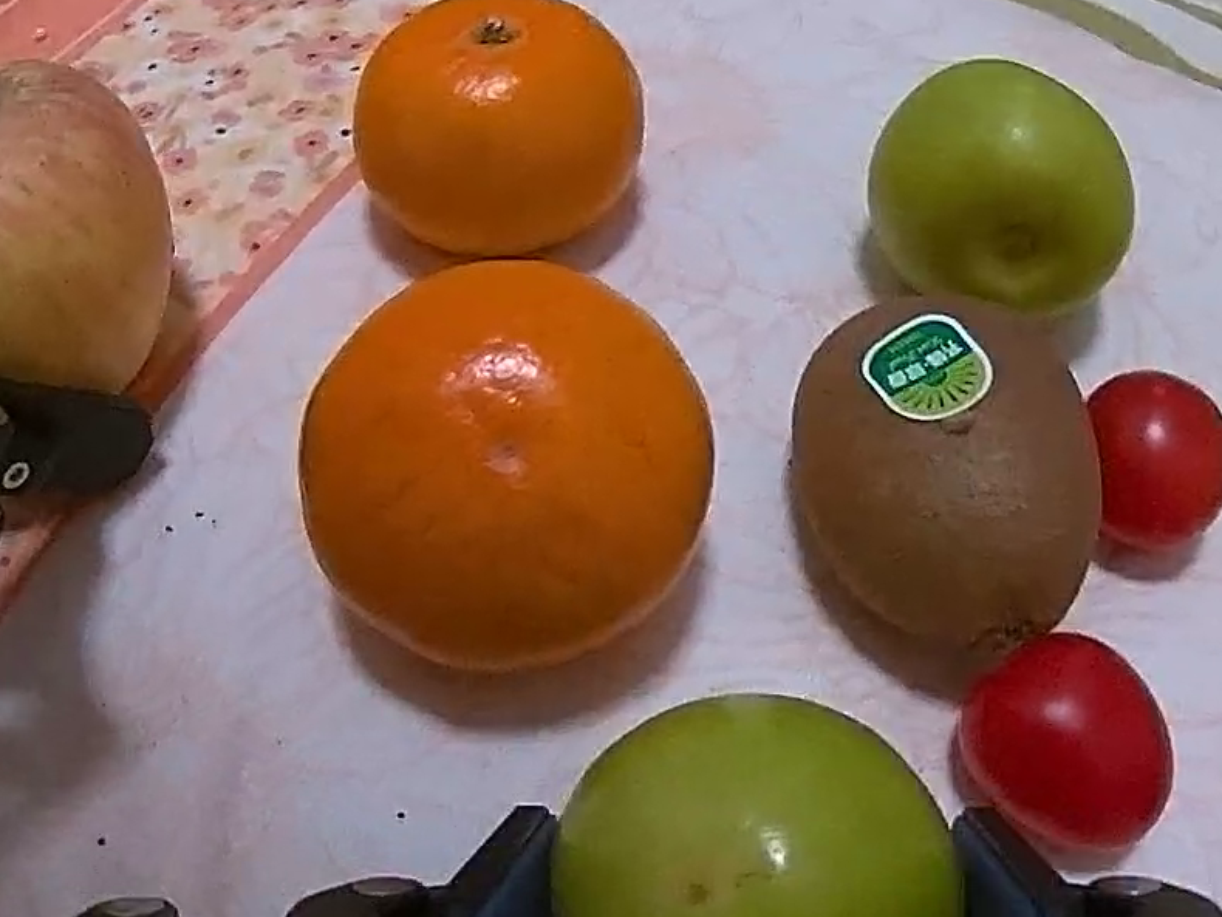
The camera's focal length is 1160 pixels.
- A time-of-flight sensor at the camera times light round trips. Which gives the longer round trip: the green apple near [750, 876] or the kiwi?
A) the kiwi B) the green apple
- A
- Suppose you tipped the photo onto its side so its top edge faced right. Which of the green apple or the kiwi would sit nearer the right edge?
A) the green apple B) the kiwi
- B
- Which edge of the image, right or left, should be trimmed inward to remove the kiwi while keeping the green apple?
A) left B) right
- B
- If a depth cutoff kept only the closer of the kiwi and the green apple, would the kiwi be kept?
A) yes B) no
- B
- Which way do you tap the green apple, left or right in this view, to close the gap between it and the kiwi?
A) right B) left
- A
